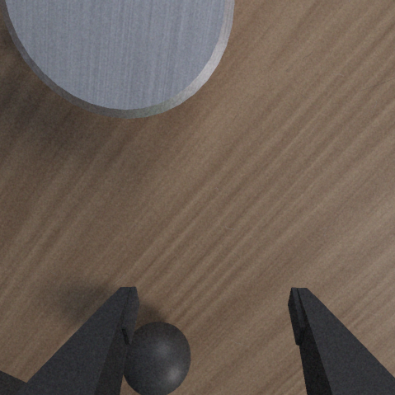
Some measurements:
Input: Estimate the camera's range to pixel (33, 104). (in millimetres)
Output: 168 millimetres
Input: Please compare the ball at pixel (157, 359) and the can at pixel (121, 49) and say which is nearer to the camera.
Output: The can
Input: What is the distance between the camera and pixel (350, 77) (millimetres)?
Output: 167 millimetres
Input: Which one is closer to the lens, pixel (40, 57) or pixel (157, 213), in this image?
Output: Pixel (40, 57)
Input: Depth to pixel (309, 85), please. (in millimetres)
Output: 168 millimetres
